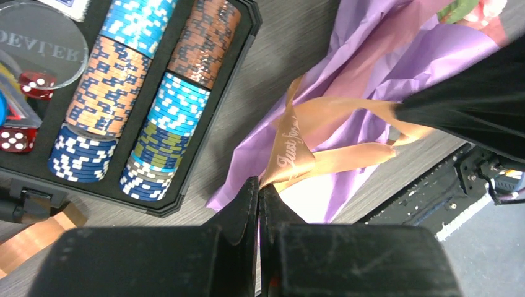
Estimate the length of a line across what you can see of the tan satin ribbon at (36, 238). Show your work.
Physical size ≈ 2.4 cm
Edge pixels: (29, 226), (43, 248)
Size in the image = sqrt((43 - 29)^2 + (248 - 226)^2) = 26 px
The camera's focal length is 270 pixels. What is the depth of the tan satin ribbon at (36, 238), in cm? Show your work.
Depth = focal length * physical size / size in the image = 270 * 2.4 / 26 = 24.9 cm
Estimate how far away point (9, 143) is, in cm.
19.0
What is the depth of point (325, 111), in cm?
22.3
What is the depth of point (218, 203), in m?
0.278
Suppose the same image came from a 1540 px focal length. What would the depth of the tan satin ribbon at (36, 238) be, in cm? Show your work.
Depth = focal length * physical size / size in the image = 1540 * 2.4 / 26 = 142.2 cm
